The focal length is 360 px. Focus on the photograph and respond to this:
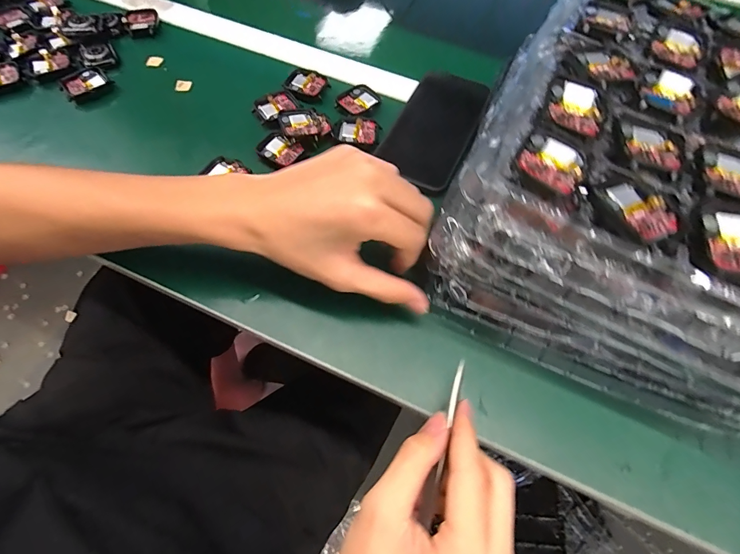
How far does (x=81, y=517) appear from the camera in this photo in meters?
0.302

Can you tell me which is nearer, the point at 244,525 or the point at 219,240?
the point at 219,240

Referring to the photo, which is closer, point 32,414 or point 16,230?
point 16,230

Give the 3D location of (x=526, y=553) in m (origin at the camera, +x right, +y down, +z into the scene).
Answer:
(0.318, 0.564, 0.736)

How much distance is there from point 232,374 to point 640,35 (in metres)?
0.742

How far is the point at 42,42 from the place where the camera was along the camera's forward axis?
0.414 meters

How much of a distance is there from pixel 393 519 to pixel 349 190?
0.621 ft

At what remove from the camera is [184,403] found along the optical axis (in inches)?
17.42

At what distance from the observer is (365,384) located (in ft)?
0.875

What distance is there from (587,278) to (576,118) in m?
0.101

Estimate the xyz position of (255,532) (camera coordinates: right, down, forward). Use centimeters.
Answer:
(-11.1, 24.7, 34.9)

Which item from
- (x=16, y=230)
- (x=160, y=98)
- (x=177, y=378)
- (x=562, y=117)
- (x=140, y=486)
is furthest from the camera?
(x=177, y=378)

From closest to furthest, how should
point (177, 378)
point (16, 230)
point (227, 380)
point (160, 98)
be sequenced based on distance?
point (16, 230)
point (160, 98)
point (177, 378)
point (227, 380)

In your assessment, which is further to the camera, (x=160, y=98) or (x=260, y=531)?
(x=160, y=98)

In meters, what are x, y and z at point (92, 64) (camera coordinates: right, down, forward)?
(-0.309, -0.236, 0.403)

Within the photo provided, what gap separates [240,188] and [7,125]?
36.0cm

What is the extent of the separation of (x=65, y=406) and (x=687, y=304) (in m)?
0.529

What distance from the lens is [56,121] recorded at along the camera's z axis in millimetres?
395

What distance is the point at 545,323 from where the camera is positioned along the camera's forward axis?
245mm

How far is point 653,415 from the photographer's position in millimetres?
267

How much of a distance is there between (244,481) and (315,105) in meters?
0.401

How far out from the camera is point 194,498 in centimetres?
35.0

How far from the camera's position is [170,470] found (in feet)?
1.191
